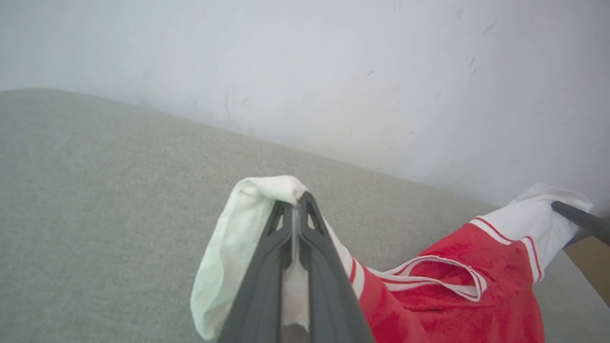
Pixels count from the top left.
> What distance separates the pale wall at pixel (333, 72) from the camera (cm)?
42.6
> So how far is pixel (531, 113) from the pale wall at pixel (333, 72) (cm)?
43.9
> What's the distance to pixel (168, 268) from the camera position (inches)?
7.1
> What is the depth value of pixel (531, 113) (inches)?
19.0
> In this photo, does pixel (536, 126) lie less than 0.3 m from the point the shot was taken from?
No
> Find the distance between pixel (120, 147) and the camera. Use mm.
253
